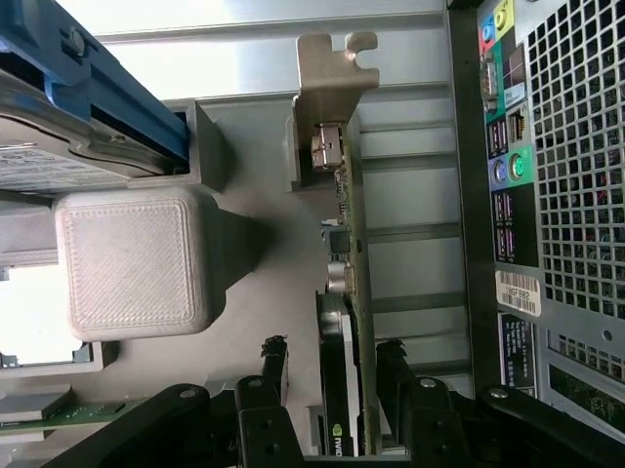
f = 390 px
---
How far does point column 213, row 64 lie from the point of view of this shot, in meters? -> 0.214 m
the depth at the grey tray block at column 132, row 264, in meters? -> 0.070 m
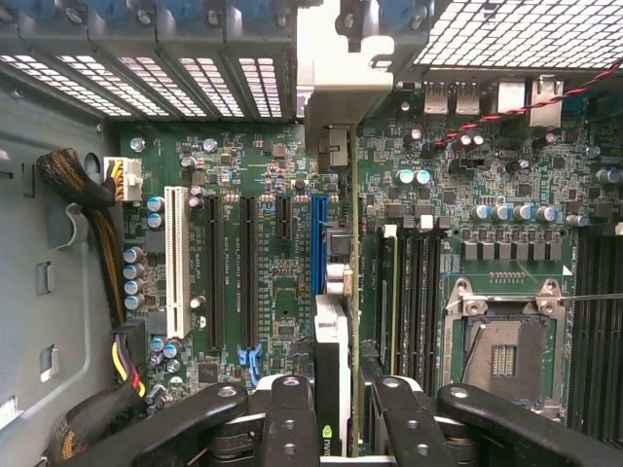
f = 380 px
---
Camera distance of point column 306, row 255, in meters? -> 0.230 m
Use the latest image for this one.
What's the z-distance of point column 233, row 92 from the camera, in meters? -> 0.166 m
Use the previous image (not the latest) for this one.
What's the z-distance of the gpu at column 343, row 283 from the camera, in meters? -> 0.140 m
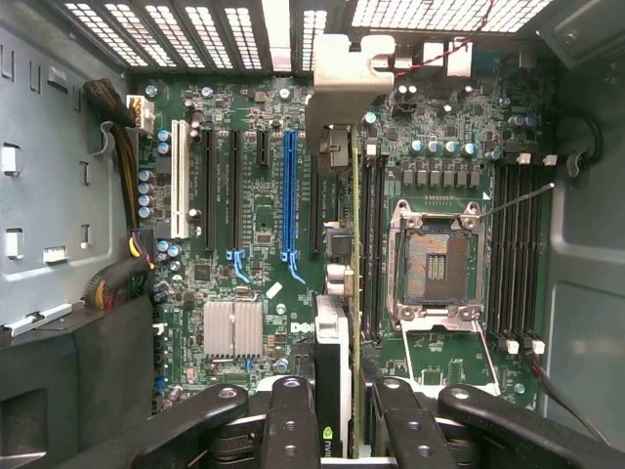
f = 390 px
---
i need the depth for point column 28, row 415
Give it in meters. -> 0.170 m
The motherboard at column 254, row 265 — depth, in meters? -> 0.297 m
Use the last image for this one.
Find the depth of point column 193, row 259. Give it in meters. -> 0.297 m
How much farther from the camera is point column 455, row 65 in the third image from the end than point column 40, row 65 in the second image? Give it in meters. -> 0.064 m
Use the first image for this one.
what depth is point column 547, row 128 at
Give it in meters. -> 0.152 m
